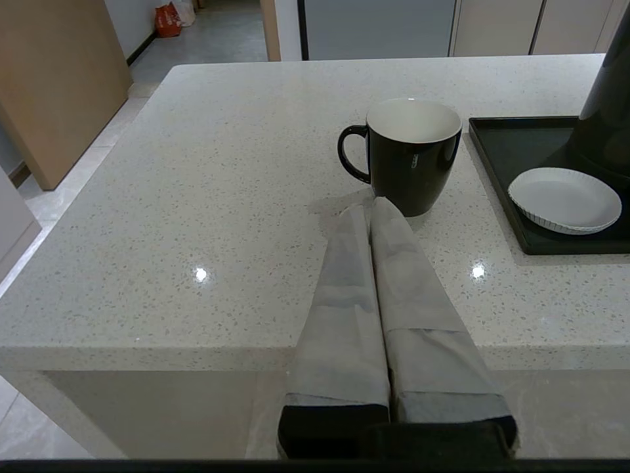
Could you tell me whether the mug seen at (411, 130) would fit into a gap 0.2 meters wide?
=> yes
